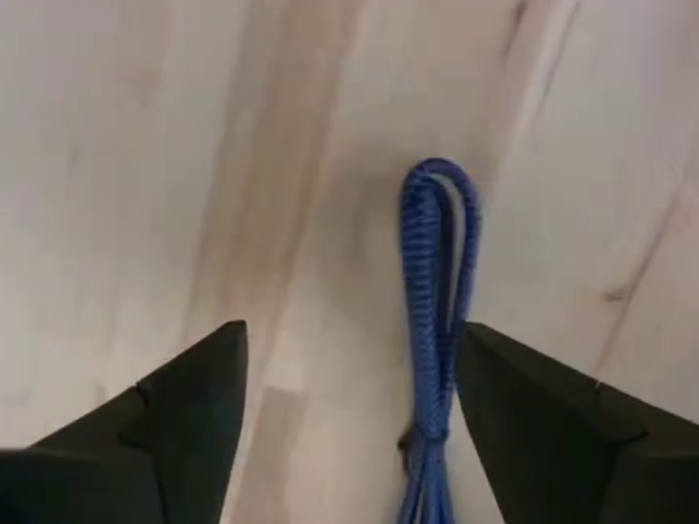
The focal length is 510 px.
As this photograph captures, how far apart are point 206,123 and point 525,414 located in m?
0.094

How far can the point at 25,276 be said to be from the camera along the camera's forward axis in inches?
5.03

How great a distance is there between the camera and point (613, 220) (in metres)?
0.134

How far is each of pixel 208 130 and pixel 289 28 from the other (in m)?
0.031

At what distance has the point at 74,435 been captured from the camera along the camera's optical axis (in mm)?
58

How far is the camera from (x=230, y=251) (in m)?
0.130

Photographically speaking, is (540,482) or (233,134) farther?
(233,134)

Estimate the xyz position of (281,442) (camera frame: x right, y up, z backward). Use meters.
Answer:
(-0.019, -0.051, -0.143)

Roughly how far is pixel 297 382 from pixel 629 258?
3.66 inches

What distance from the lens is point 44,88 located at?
11.8 centimetres

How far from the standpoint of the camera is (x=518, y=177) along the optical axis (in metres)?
0.130

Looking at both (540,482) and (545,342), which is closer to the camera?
(540,482)

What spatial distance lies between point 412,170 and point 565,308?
0.182ft

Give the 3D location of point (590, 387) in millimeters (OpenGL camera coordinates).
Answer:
(35, -19, -77)

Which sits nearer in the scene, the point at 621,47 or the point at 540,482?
the point at 540,482

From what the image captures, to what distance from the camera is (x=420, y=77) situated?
4.83 inches

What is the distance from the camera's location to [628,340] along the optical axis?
0.464 feet

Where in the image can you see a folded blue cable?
[436, 320]
